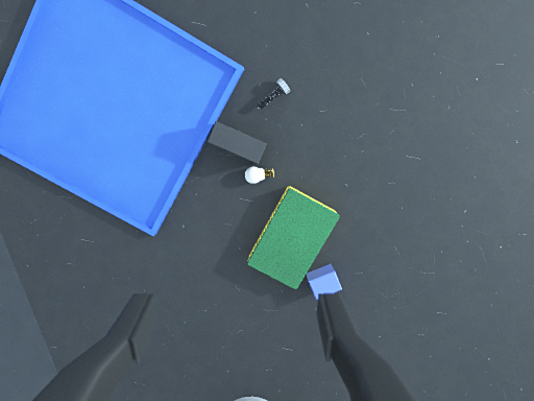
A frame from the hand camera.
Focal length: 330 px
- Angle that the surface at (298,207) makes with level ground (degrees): 0
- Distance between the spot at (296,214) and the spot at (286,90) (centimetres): 14.5
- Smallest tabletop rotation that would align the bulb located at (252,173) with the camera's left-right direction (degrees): 6
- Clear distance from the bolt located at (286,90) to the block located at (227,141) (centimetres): 3.2
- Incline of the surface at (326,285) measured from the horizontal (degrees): 0
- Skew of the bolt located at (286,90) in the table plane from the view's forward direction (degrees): 49
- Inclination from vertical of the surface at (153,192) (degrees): 90
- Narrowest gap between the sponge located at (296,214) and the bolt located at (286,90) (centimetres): 9.7
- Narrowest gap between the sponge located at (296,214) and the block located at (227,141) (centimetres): 4.7
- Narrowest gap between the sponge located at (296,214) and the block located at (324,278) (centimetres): 0.7
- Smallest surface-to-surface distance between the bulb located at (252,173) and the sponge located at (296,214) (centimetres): 2.1
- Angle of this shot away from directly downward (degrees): 10
